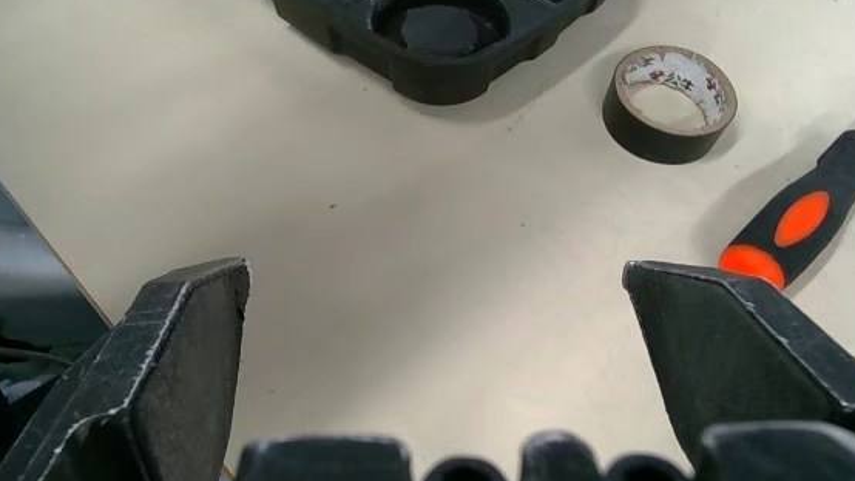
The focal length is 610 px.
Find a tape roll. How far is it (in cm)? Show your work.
Position in the image: (679, 70)
Edges: (613, 77), (722, 132)
Size in pixels = sqrt((722 - 613)**2 + (132 - 77)**2) = 122 px
Real size ~ 4.8 cm
Depth = focal length * real size / size in pixels = 610 * 4.8 / 122 = 24.0 cm
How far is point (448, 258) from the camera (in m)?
0.22
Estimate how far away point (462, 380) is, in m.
0.20
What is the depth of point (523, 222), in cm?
22.9
